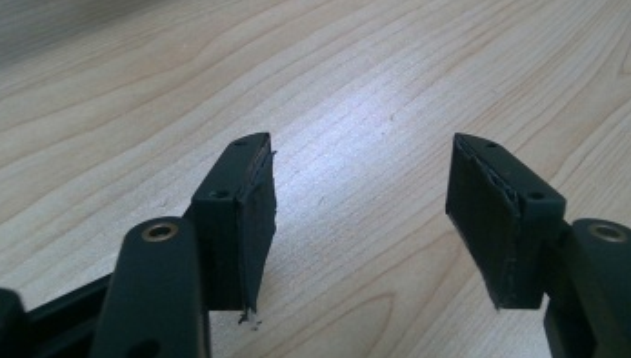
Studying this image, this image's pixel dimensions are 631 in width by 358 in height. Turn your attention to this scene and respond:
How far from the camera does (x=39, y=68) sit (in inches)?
6.03

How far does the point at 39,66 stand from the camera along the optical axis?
15.3 cm

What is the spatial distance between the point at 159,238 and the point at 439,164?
0.120 meters

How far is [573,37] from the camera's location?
207 mm

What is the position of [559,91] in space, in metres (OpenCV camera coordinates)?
(0.122, -0.043, 0.188)

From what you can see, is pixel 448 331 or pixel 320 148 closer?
pixel 448 331

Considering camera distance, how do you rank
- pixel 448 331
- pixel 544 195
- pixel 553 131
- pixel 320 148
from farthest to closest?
pixel 553 131 → pixel 320 148 → pixel 448 331 → pixel 544 195

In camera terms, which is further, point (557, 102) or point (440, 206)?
point (557, 102)

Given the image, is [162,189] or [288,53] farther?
[288,53]

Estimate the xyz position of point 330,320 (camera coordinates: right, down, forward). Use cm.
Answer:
(0.5, 4.7, 13.1)

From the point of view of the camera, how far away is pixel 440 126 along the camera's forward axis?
0.169m

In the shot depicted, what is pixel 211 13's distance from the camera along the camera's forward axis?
0.576 ft

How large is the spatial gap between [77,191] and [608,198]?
212mm

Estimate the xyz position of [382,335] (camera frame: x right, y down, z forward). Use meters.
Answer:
(0.023, 0.052, 0.132)

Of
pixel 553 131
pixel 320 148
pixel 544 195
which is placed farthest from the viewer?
pixel 553 131

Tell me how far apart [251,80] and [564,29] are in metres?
0.175

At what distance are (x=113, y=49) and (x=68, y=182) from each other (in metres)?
0.058

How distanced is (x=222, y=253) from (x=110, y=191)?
7.9 cm

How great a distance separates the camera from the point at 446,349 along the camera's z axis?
5.22 inches

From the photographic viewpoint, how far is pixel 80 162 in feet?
0.463

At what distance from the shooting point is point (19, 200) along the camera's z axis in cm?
13.3

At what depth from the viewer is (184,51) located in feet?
0.543

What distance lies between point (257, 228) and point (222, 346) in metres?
0.055
